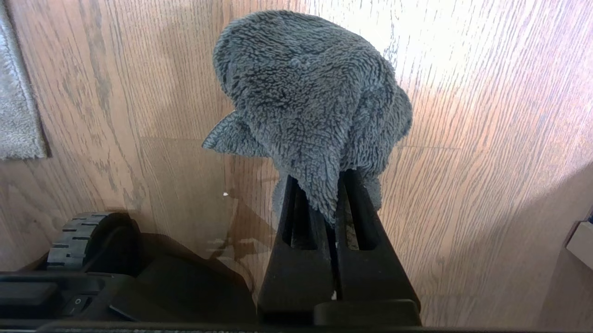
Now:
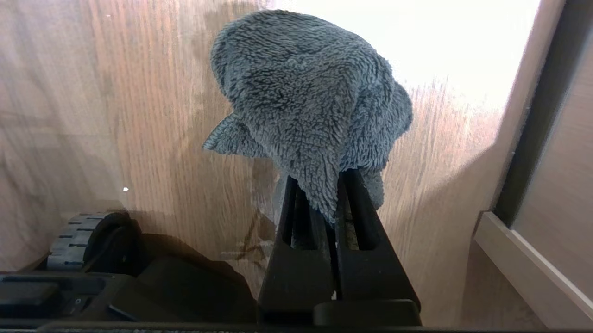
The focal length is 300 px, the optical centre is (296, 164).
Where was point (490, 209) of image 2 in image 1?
[587, 219]
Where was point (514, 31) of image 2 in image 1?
out of view
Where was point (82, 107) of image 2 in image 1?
[196, 111]
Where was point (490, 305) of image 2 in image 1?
[570, 313]
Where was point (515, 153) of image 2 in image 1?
out of view
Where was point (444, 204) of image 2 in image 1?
[540, 213]
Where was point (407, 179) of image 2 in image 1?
[508, 189]
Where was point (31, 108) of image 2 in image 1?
[144, 111]
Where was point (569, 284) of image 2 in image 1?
out of view
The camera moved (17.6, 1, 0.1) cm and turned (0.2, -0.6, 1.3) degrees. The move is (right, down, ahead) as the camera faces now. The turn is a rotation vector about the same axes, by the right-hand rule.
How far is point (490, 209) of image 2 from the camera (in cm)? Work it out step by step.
Same point in image 1: (587, 219)
Lens distortion: small
With the camera's turn undone = (587, 219) rotated by (-0.2, 0.6, -1.3) degrees = (595, 214)
Disparity in x = 595 − 490 = 105 px
Pixels from centre = 595 − 296 = 299 px
Depth = (focal length × move right − pixels from centre × move ahead) / disparity = (300 × 17.6 − 299 × 0.1) / 105 = (5280 − 29.9) / 105 = 5250.1 / 105 = 50.0 cm
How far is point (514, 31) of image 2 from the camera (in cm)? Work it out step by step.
Same point in image 1: out of view, so can't triangulate
Estimated depth ≈ 39.6 cm
